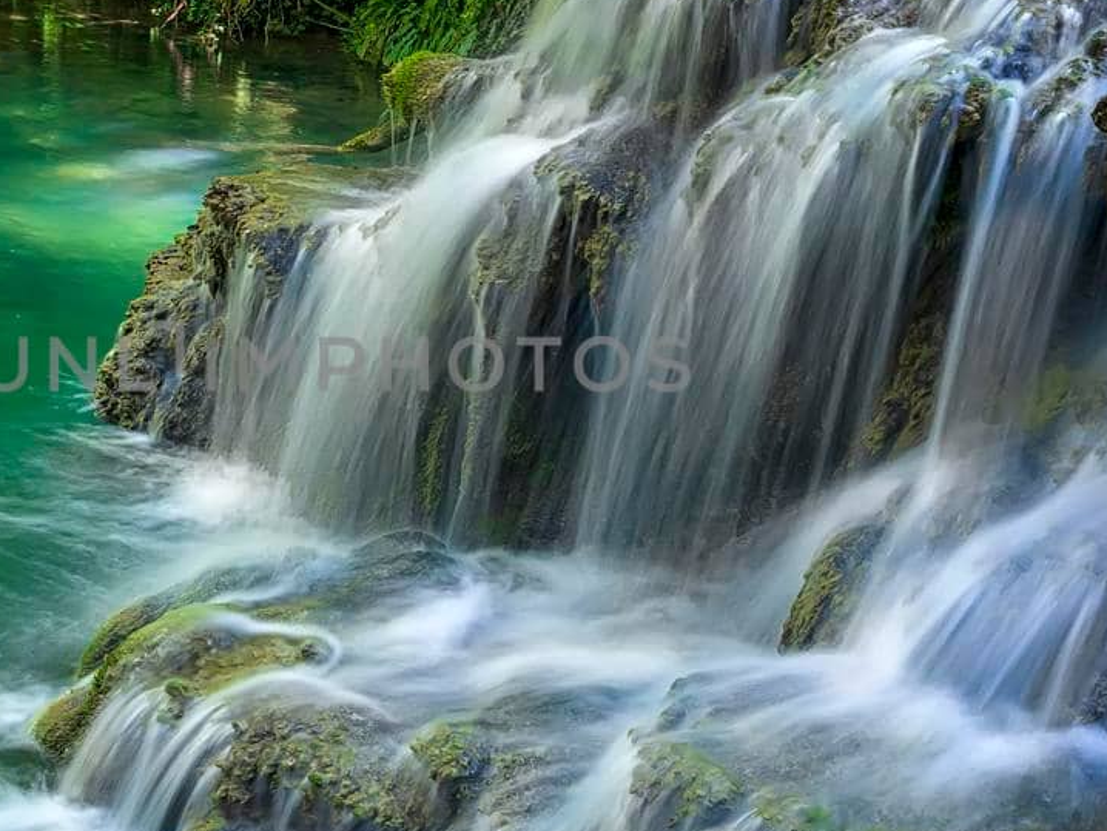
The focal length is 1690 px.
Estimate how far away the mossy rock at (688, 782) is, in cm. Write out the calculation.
Endpoints: (631, 784), (744, 784)
Physical size ~ 28.5 cm
Apparent size = 744 - 631 = 113 px
Depth = focal length * physical size / apparent size = 1690 * 28.5 / 113 = 426.2 cm
